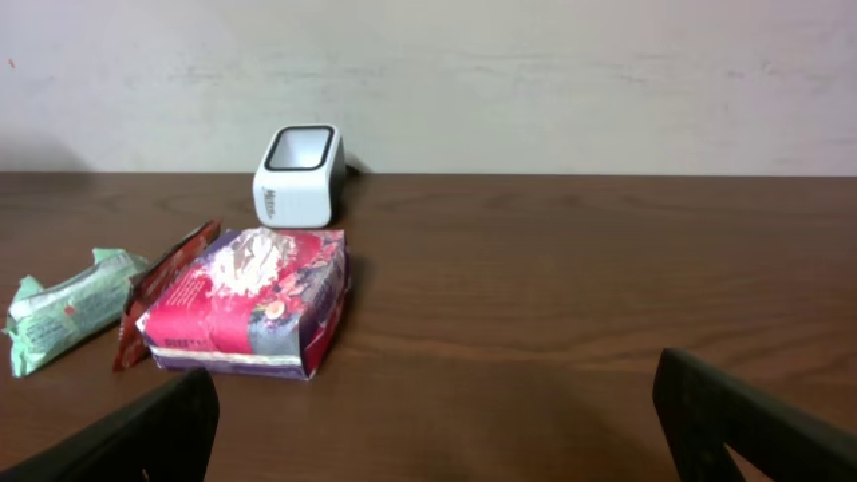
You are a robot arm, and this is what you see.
How far in the gripper's pointing direction does the teal packet at pixel (60, 313) lie beyond the fingertips?
[a] 40.8cm
[b] 20.3cm
[c] 28.8cm
[d] 57.9cm
Answer: b
I need to line up with the teal packet at pixel (60, 313). How far sideways?
[a] right: 28.1cm
[b] left: 28.1cm
Answer: b
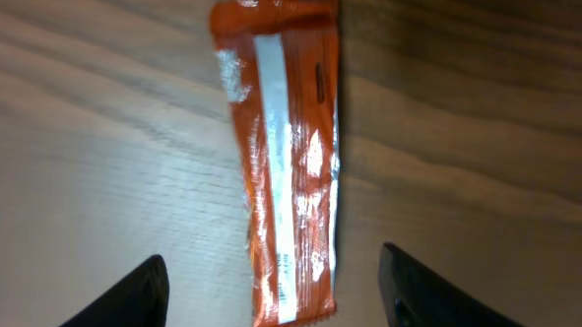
How far in the gripper's pointing direction does the orange-red packet at pixel (274, 32) lie beyond the fingertips?
[a] 8.4cm
[b] 5.4cm
Answer: b
I need to line up with the orange-red packet at pixel (274, 32). How far sideways? Give it in centimetres.
Answer: Right: 0.4cm.
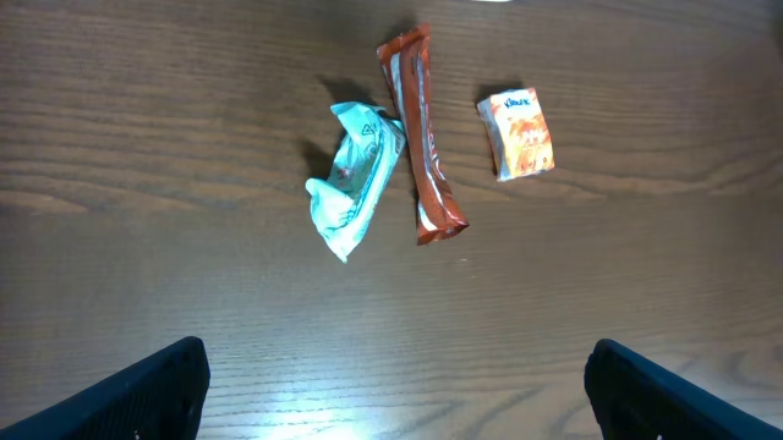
How far in the gripper's pointing direction does the packet at pixel (404, 54) lie beyond the fingertips?
[a] 12.5cm
[b] 27.0cm
Answer: b
I need to line up with the packet at pixel (404, 54). How far sideways? Give it in centimetres.
Answer: Right: 0.8cm.
